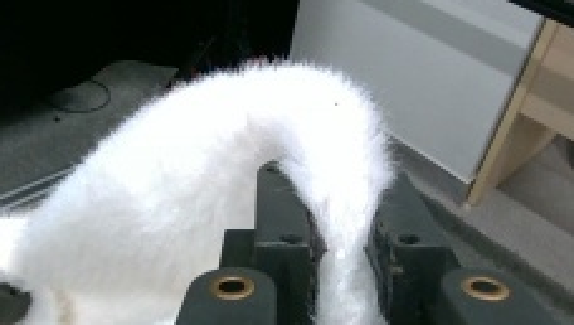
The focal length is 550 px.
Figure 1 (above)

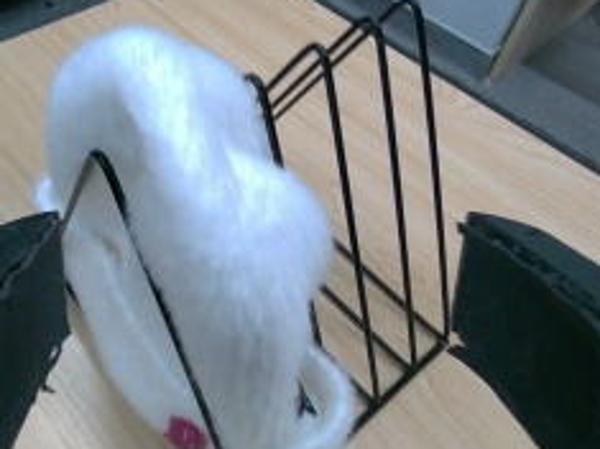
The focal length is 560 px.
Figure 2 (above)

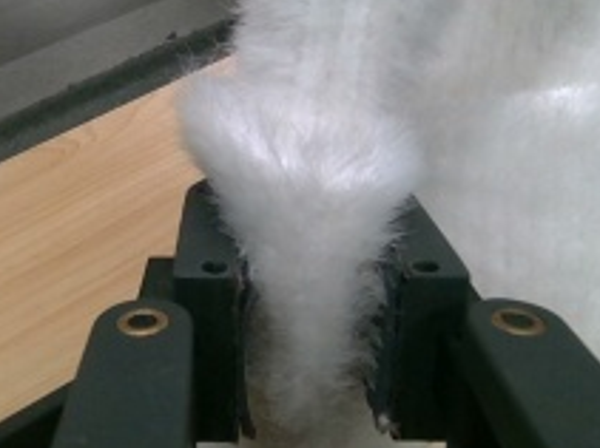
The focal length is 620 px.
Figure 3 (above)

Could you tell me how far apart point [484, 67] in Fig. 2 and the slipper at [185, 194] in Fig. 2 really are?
About 58.5 in
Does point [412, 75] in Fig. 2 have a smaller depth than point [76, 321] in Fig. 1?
Nope
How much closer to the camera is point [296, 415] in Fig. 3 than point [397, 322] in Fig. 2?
10.0 in
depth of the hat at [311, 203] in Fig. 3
About 3.3 in
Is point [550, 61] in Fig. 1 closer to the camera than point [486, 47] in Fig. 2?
Yep
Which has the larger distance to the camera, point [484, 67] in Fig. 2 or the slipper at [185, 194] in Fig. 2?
Point [484, 67] in Fig. 2
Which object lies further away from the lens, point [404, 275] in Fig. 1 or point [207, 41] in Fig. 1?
Point [207, 41] in Fig. 1
